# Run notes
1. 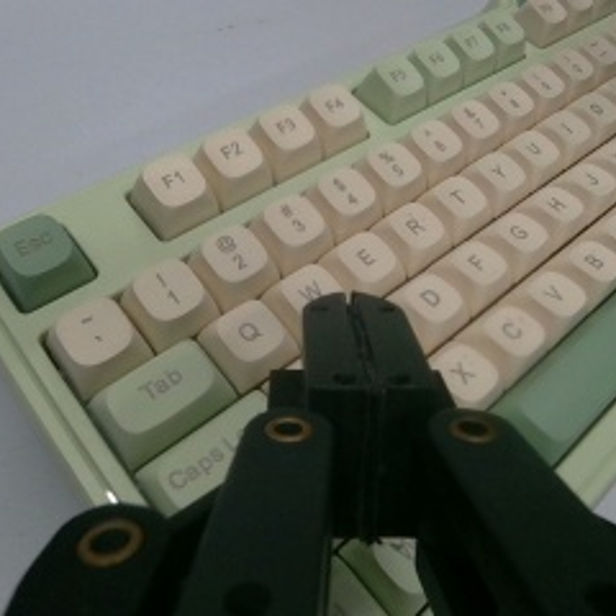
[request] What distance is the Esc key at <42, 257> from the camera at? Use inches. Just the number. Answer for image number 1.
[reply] 5
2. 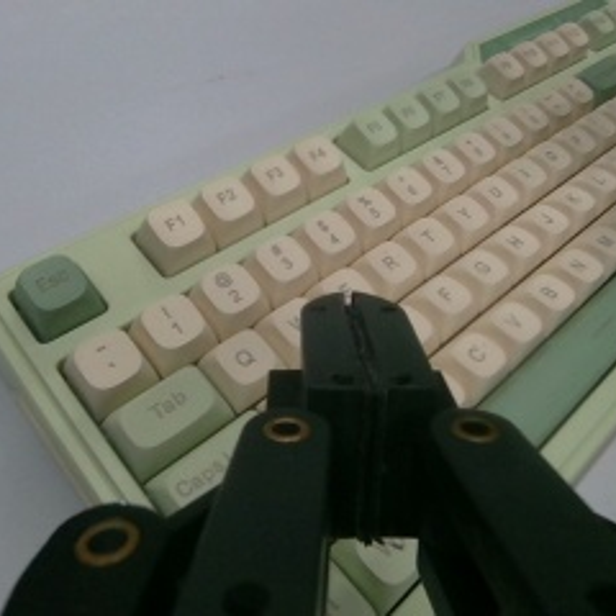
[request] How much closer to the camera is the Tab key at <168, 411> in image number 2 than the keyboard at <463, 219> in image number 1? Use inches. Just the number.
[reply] 1
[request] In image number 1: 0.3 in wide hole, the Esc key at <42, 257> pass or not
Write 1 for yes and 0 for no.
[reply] 0
